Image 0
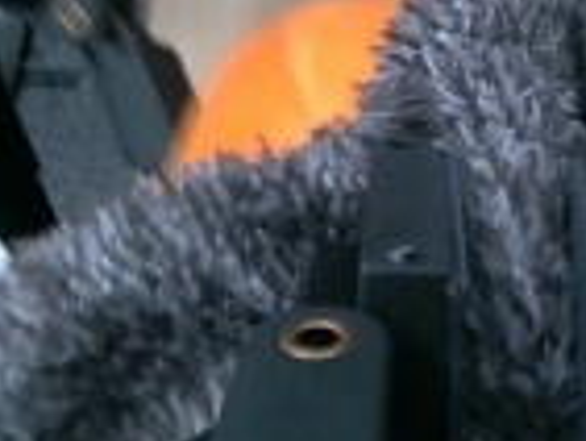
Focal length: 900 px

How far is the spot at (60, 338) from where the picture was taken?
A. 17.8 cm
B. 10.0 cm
B. 10.0 cm
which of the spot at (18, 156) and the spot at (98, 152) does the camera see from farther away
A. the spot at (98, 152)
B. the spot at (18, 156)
A. the spot at (98, 152)
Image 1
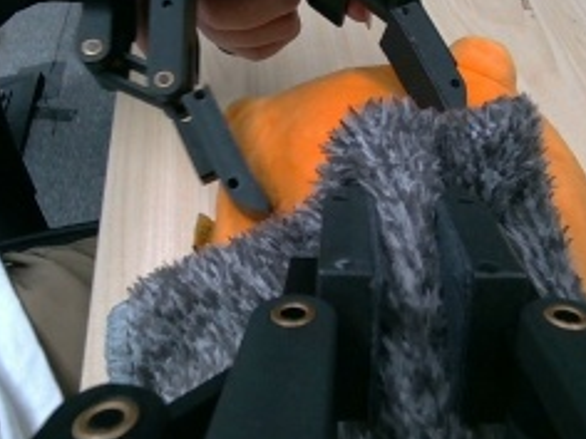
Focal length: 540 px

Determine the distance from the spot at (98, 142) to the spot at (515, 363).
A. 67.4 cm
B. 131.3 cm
B. 131.3 cm
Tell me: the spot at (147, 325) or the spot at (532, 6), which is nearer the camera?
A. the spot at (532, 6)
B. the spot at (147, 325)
B. the spot at (147, 325)
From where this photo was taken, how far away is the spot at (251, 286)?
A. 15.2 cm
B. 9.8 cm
B. 9.8 cm
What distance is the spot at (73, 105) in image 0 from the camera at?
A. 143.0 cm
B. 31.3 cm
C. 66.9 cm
A. 143.0 cm
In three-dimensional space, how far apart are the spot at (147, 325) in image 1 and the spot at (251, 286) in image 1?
2.0 cm.
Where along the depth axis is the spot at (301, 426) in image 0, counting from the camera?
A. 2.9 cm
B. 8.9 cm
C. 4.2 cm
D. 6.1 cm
D. 6.1 cm
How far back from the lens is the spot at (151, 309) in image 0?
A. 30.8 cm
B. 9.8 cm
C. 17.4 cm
B. 9.8 cm
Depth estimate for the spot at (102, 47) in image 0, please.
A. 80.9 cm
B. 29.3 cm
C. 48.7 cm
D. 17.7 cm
D. 17.7 cm
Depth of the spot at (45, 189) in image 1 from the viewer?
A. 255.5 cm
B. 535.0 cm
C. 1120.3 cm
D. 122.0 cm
D. 122.0 cm
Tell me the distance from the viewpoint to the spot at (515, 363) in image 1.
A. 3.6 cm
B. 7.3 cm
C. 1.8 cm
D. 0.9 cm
B. 7.3 cm
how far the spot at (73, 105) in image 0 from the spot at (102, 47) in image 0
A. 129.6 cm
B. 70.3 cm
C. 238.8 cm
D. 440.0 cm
A. 129.6 cm
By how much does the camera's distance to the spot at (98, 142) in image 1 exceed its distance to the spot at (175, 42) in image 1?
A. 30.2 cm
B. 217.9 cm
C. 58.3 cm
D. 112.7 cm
D. 112.7 cm
